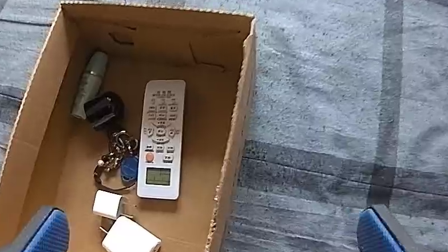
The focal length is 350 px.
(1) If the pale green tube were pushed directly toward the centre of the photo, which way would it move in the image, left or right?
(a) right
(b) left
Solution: a
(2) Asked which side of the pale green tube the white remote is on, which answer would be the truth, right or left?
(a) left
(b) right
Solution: b
